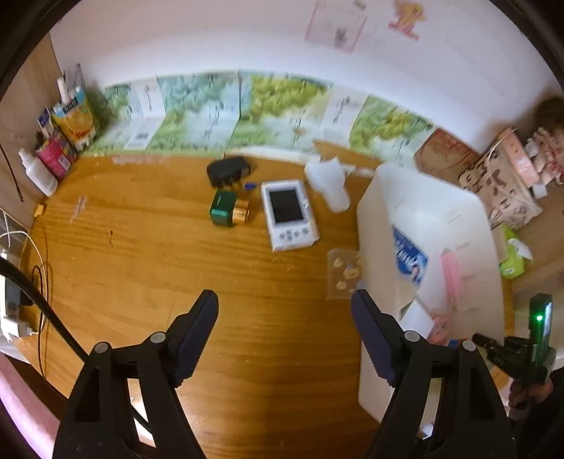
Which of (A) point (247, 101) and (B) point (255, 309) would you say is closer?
(B) point (255, 309)

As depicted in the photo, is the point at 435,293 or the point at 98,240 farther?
the point at 435,293

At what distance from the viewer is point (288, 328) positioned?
239 millimetres

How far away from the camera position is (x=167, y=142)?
0.322 meters

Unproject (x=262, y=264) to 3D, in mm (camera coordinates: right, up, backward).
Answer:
(-25, -35, -265)

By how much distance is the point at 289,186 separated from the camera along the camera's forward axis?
0.285 metres

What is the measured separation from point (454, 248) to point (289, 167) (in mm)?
343

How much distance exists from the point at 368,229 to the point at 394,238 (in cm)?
4.1

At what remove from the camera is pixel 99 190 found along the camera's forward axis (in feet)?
0.884

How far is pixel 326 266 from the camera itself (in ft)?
0.905

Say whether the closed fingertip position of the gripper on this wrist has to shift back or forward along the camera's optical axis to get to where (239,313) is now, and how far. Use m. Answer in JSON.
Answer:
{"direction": "forward", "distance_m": 0.108}

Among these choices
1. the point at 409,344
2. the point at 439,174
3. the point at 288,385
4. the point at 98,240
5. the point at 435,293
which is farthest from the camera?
the point at 439,174

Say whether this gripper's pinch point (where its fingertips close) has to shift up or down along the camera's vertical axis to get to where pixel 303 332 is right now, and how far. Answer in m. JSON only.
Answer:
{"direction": "down", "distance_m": 0.079}

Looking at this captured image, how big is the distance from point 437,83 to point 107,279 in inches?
23.39

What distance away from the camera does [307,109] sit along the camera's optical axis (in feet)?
1.106

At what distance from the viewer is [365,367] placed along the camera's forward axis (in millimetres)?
213

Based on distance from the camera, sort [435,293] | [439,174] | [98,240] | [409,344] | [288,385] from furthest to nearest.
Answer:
[439,174] > [435,293] > [98,240] > [288,385] > [409,344]

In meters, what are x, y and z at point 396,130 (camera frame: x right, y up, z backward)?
(0.220, 0.205, -0.341)

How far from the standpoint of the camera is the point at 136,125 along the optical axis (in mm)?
333

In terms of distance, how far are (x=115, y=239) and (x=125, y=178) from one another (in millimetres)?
110

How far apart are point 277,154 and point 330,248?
0.171 metres

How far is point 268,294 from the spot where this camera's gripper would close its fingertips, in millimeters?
128

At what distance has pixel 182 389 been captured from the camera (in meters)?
0.190

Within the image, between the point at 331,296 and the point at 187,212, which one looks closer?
the point at 331,296

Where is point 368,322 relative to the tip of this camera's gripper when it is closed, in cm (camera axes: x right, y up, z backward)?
(3.8, -0.3, 4.6)

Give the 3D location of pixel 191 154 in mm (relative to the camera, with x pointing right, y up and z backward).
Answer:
(-150, 134, -316)

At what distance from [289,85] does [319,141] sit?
0.382 feet
